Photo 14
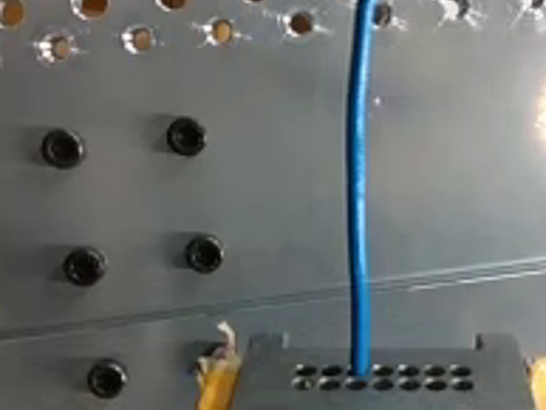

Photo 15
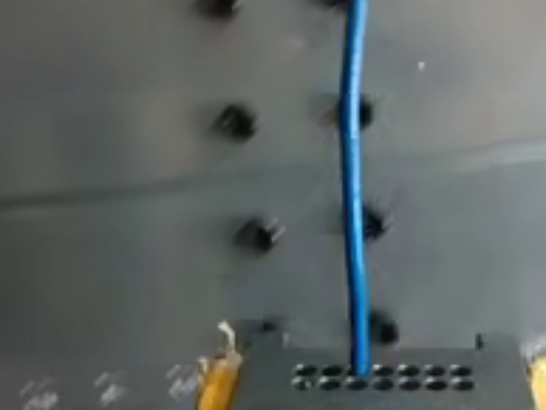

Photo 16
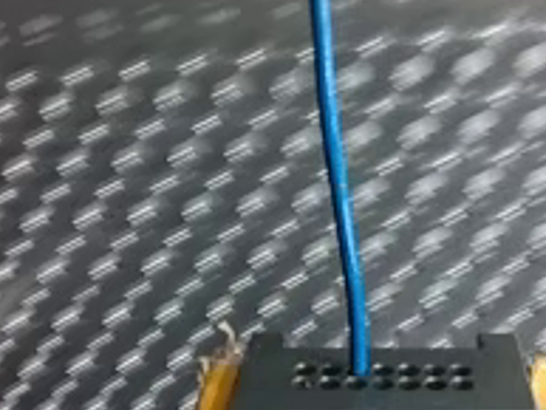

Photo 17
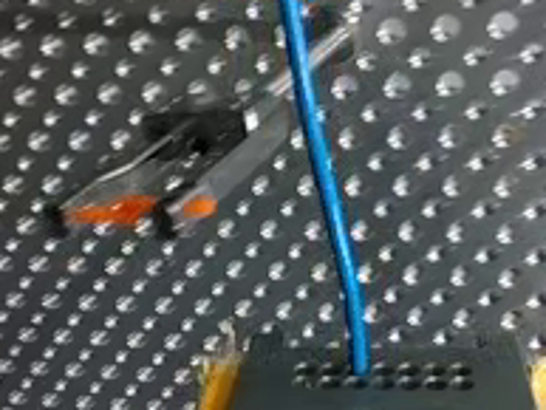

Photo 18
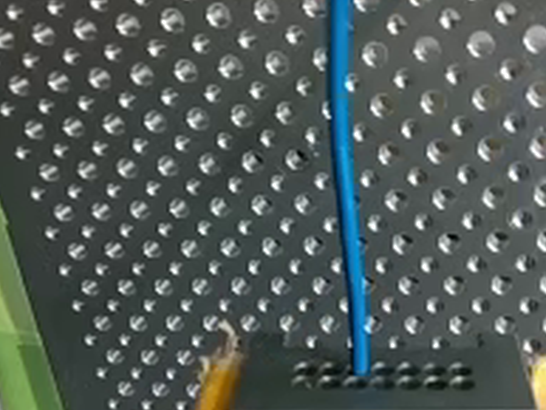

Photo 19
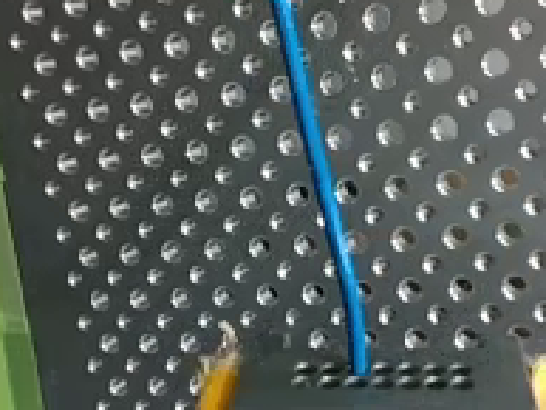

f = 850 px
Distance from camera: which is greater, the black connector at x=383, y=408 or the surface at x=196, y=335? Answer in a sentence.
It's the surface at x=196, y=335.
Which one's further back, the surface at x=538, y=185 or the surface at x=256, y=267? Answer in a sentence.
It's the surface at x=256, y=267.
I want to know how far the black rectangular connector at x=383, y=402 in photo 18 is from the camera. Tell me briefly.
Somewhere near 4.4 in.
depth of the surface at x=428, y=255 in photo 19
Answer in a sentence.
The depth is 12.3 in.
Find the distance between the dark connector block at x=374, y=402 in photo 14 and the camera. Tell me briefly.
4.4 in.
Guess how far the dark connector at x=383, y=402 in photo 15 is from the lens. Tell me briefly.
Around 4.4 in.
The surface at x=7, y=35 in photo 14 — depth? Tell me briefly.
About 8.7 in.
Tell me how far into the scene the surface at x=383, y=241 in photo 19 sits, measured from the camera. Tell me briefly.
Depth: 12.6 in.
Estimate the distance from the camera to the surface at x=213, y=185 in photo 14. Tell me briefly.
Depth: 8.9 in.
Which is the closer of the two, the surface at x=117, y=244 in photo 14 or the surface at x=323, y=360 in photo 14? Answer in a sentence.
That's the surface at x=323, y=360 in photo 14.
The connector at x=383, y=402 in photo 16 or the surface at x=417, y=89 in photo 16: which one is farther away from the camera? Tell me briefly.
the surface at x=417, y=89 in photo 16
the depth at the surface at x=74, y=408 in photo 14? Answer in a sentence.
I'd say 9.1 in.
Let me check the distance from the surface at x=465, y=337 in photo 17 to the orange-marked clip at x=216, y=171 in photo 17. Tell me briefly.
Around 7.9 in, point to point.
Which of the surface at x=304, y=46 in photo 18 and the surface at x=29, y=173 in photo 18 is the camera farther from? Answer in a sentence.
I'd go with the surface at x=29, y=173 in photo 18.
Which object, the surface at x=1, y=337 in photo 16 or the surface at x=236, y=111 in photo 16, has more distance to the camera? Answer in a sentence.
The surface at x=1, y=337 in photo 16 sits farther back.
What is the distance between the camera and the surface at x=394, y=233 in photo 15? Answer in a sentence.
It's roughly 9.0 in from the lens.
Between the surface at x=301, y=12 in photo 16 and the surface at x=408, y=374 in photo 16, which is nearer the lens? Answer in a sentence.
The surface at x=408, y=374 in photo 16 is the nearer one.
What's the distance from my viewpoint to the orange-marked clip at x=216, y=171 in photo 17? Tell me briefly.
Somewhere near 7.3 in.
